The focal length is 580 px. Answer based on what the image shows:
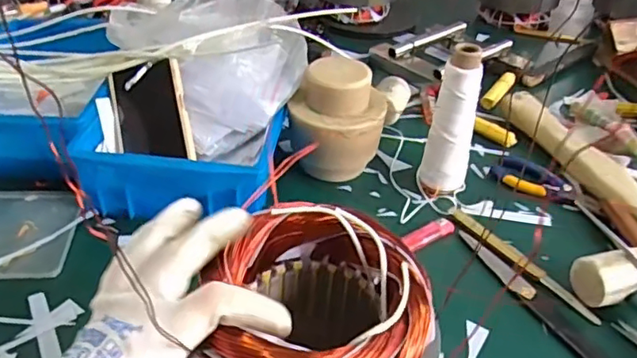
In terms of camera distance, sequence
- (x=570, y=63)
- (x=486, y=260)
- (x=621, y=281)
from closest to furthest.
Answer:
(x=621, y=281)
(x=486, y=260)
(x=570, y=63)

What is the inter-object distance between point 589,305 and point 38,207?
566mm

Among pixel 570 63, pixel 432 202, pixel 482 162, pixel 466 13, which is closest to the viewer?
pixel 432 202

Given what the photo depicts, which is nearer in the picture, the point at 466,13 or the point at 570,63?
the point at 570,63

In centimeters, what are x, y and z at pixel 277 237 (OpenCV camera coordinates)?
(-2.5, 3.6, 36.2)

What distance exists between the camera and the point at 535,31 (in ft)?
3.673

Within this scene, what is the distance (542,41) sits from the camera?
3.594 ft

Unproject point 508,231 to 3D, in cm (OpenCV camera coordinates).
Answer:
(21.0, 5.8, 64.1)

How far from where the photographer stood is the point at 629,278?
0.528m

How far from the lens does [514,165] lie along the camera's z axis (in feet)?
2.358

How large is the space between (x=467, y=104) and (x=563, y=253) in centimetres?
18.6

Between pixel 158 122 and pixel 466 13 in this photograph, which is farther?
pixel 466 13

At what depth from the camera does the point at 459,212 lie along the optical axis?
634mm

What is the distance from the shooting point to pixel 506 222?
25.61 inches

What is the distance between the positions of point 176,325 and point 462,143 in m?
0.444

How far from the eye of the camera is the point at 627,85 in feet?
3.071

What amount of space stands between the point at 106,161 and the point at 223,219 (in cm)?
30.3

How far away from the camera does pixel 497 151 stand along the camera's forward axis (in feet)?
2.483

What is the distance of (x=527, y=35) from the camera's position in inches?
43.84

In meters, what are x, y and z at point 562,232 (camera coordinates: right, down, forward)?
(0.268, 0.059, 0.635)

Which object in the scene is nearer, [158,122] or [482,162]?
[158,122]

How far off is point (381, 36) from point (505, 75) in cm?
26.8

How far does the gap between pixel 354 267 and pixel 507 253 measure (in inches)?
10.43
